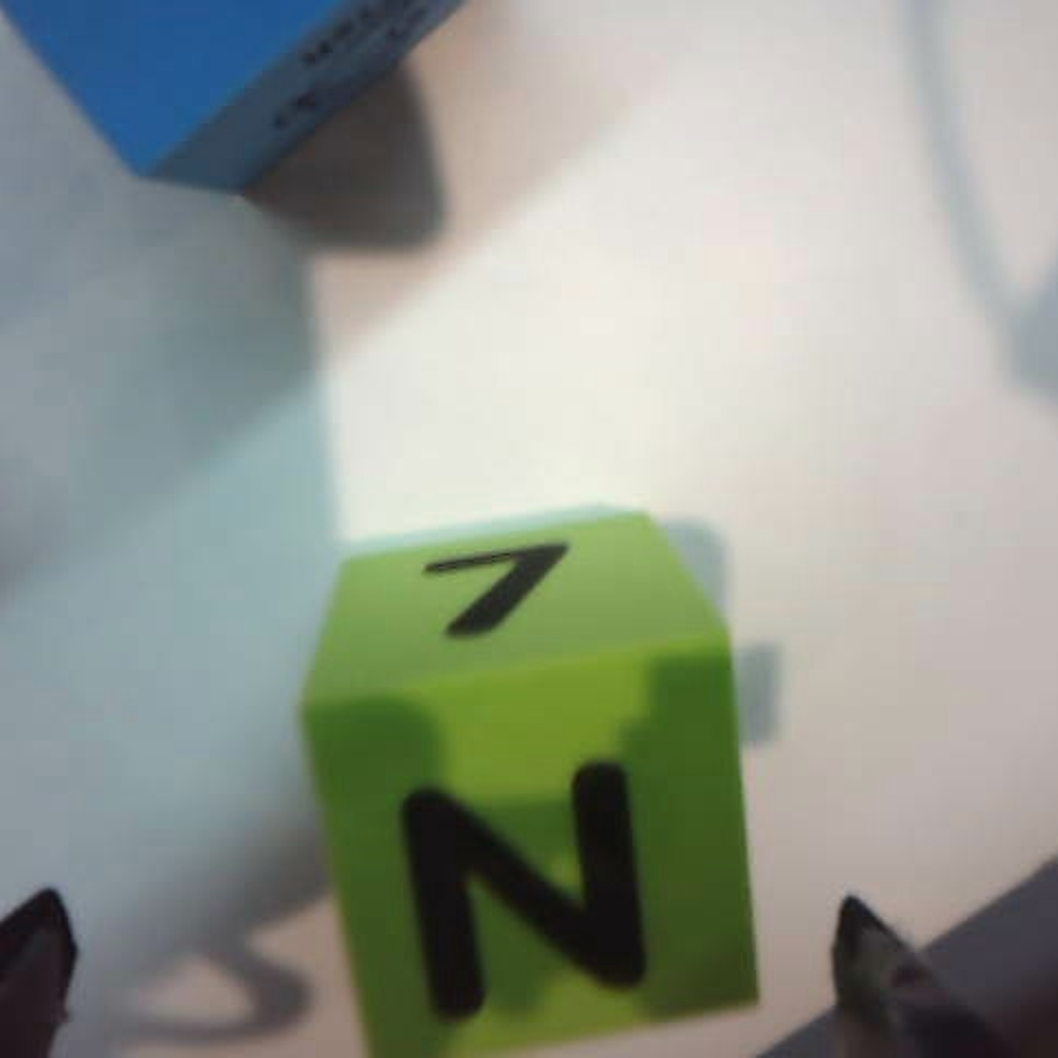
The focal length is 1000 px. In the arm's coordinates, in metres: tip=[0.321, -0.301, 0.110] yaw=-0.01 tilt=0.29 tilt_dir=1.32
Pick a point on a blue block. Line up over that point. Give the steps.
Blue block: at (201, 89)
Where the gripper would land: (452, 834)
Offset right in the image ~ -0.024 m
Offset up in the image ~ 0.077 m
Image right, in the arm's axes = (cos(yaw), sin(yaw)) = (cos(-0.01), sin(-0.01)) = (1.000, -0.010)
Image up, in the arm's axes = (-sin(yaw), cos(yaw)) = (0.010, 1.000)
Move = offset right * image right + offset up * image up = -0.024 * (1.000, -0.010) + 0.077 * (0.010, 1.000) = (-0.023, 0.077) m
Target = tip + move = (0.321, -0.301) + (-0.023, 0.077) = (0.298, -0.224) m
Distance to move = sqrt((-0.023)**2 + 0.077**2) = 0.080 m
Lined up already (within 0.02 m)? 0.080 >= 0.02, so no
